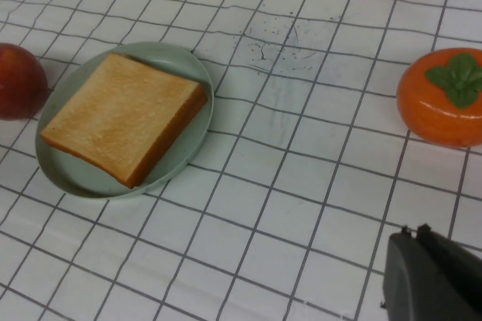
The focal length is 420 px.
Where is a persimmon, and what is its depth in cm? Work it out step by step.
Location: (461, 87)
Opposite edges: (460, 48), (460, 146)
Apparent size = 146 - 48 = 98 px
Actual size ~ 7.8 cm
Distance from the camera = focal length * actual size / apparent size = 420 * 7.8 / 98 = 33.4 cm
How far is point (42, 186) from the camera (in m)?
0.418
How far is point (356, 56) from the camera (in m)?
0.411
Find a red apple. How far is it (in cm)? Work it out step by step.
Location: (1, 75)
Opposite edges: (3, 42), (3, 119)
Apparent size = 119 - 42 = 77 px
Actual size ~ 7.9 cm
Distance from the camera = focal length * actual size / apparent size = 420 * 7.9 / 77 = 43.1 cm
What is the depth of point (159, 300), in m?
0.337
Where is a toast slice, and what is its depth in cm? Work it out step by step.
Location: (119, 122)
Opposite edges: (87, 161), (160, 70)
Apparent size = sqrt((160 - 87)**2 + (161 - 70)**2) = 117 px
Actual size ~ 11.3 cm
Distance from the camera = focal length * actual size / apparent size = 420 * 11.3 / 117 = 40.6 cm
